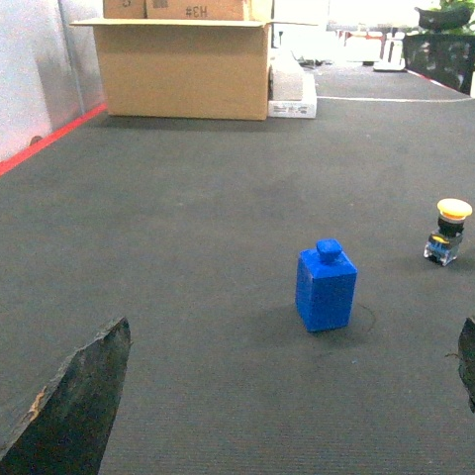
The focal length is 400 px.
side offset the yellow-capped button near column 453, row 208	0.227 meters right
the blue bin near column 326, row 272 offset left or right	0.057 meters right
the blue bin near column 326, row 272 distance along gripper axis	0.234 meters
